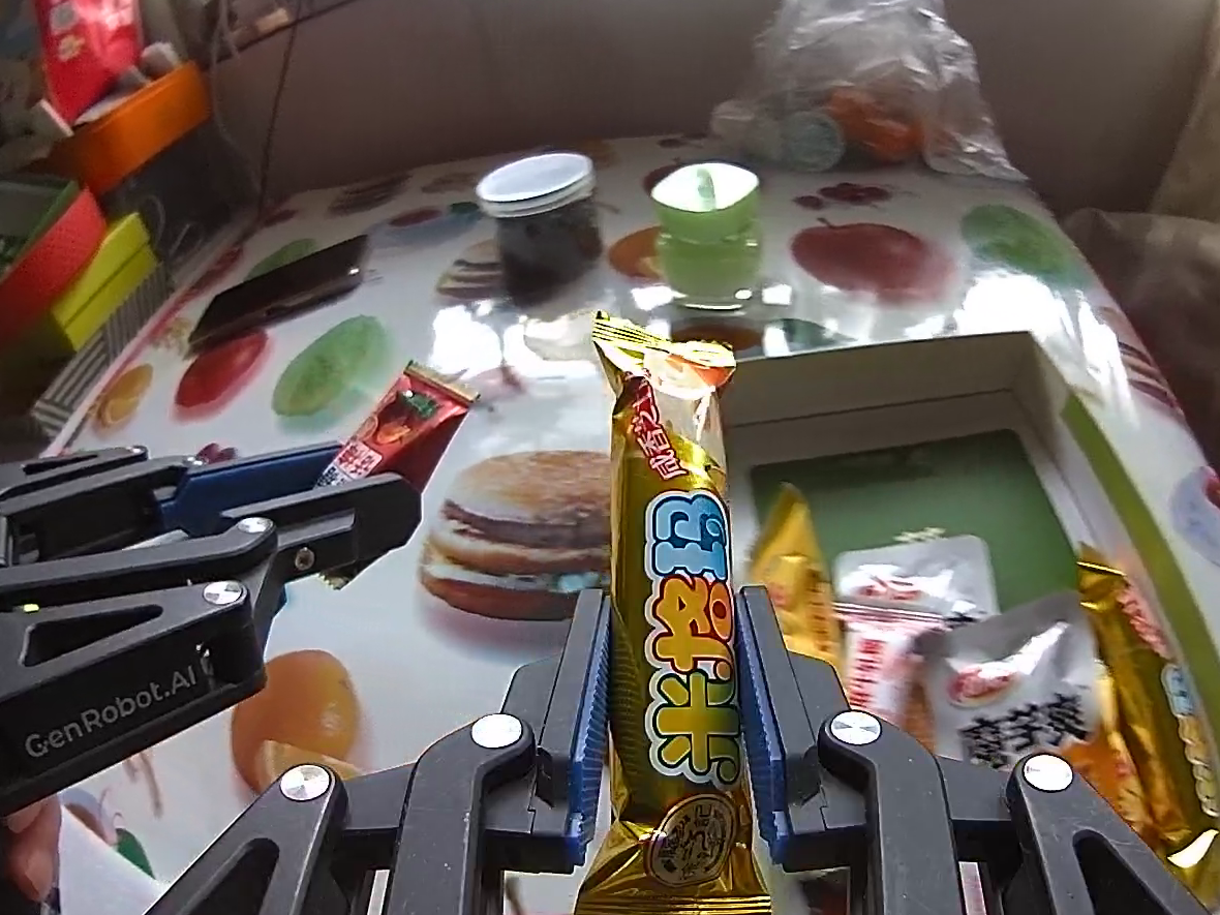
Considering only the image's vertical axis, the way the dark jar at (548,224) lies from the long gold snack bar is up.
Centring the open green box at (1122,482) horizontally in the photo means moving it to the left.
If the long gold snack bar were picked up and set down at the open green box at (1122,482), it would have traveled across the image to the right.
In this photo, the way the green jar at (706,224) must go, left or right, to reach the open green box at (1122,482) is right.
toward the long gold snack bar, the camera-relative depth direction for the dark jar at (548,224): closer
